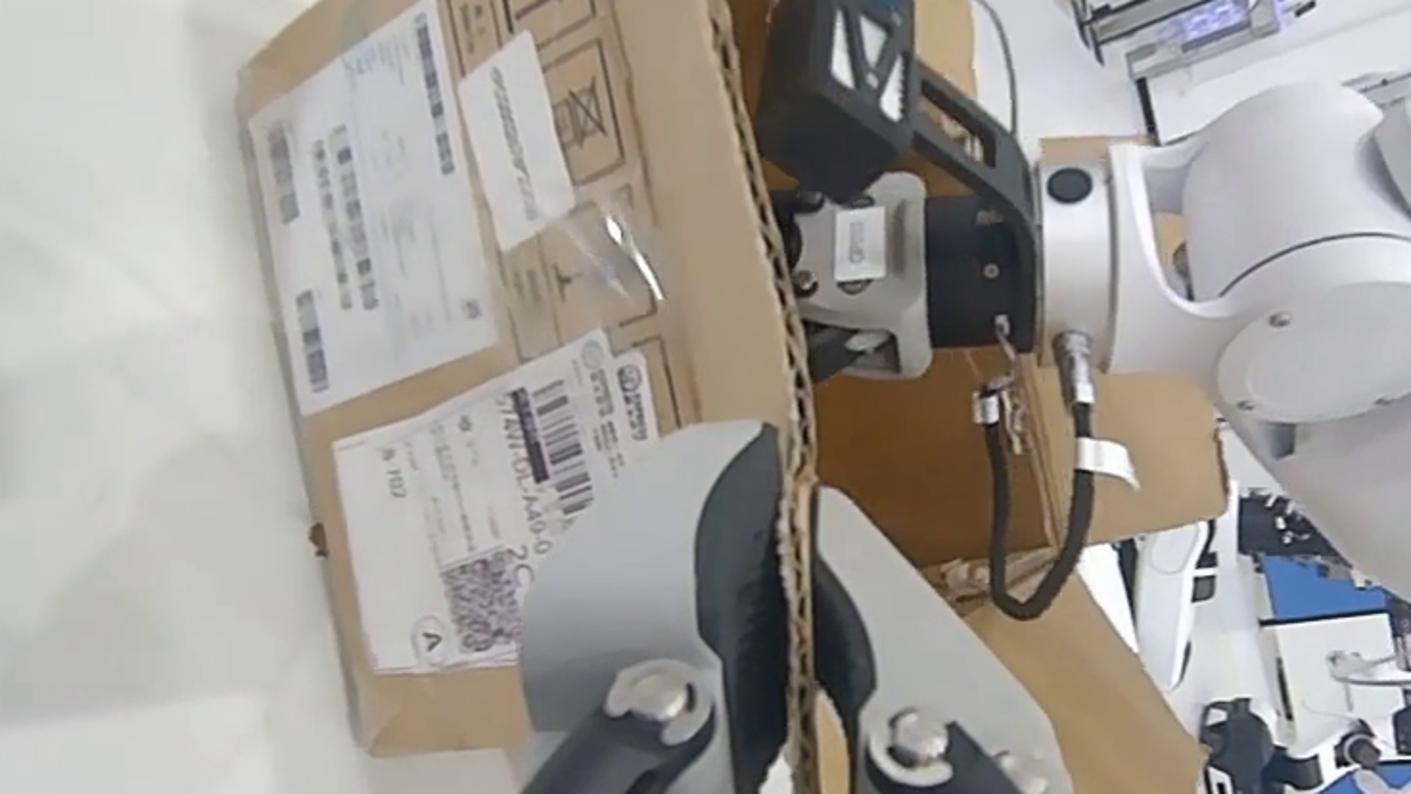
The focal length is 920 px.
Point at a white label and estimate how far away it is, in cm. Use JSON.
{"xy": [372, 213], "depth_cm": 25.7}
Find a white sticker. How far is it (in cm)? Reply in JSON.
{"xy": [508, 116], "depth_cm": 22.4}
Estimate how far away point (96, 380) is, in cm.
25.7
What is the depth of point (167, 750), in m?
0.256
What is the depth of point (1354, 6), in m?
6.009
